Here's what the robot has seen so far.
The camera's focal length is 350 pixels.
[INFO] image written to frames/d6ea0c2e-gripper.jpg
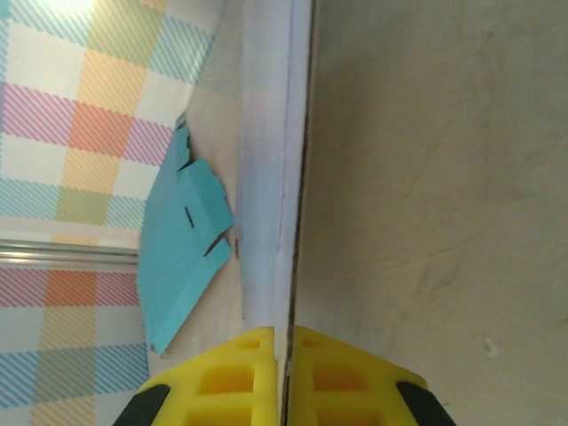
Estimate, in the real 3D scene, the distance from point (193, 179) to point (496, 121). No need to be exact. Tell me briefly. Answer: Estimated: 358 millimeters.
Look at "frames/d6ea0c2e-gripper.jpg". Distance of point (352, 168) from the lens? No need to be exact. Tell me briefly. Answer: Roughly 255 millimeters from the viewpoint.
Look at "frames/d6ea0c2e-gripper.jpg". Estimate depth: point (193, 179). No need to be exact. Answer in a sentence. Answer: It's 456 millimeters away.
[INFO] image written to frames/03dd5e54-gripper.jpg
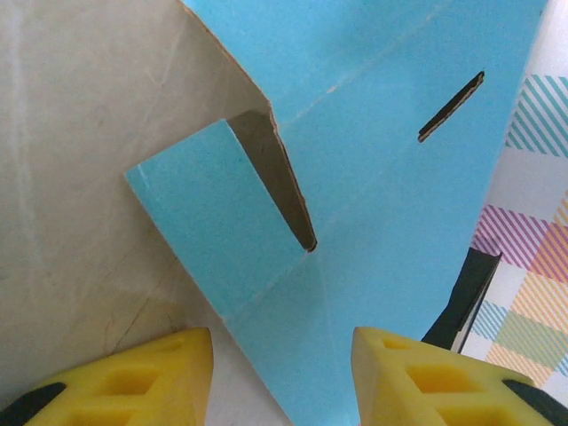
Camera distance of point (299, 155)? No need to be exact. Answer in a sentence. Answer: It's roughly 99 millimeters from the lens.
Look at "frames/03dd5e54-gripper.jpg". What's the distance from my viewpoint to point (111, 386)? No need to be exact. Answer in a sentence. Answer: It's roughly 69 millimeters from the lens.
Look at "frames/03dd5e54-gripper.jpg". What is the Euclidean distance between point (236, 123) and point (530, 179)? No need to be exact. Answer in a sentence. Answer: I get 481 millimeters.
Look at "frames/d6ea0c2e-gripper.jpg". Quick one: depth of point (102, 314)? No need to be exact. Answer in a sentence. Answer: It's 683 millimeters away.
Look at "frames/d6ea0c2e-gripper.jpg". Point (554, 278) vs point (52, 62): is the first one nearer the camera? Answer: yes
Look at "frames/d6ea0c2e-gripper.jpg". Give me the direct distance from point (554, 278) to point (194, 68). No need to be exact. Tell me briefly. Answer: Just about 557 millimeters.
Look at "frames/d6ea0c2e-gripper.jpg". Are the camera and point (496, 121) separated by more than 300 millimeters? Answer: no
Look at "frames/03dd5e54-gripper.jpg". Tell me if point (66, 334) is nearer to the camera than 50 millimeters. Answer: no
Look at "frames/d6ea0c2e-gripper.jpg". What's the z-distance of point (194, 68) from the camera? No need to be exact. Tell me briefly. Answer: 565 millimeters or so.
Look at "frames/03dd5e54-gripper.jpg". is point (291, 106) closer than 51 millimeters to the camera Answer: no
